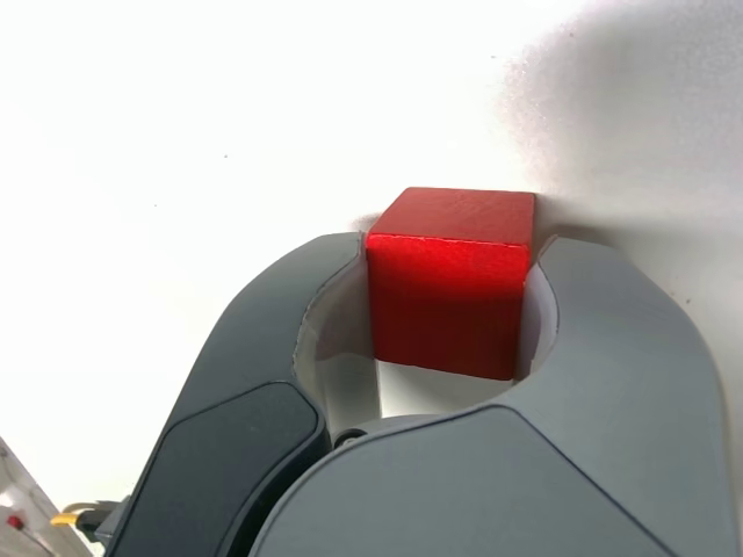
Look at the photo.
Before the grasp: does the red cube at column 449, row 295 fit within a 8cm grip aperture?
Yes.
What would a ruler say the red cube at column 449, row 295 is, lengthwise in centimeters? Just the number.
5.3
